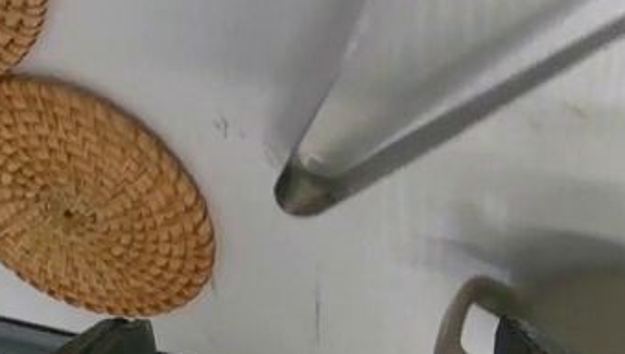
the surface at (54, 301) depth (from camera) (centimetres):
33.8
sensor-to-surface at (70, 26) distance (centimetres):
24.6
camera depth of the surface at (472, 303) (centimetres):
23.7
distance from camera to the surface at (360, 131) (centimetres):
23.7
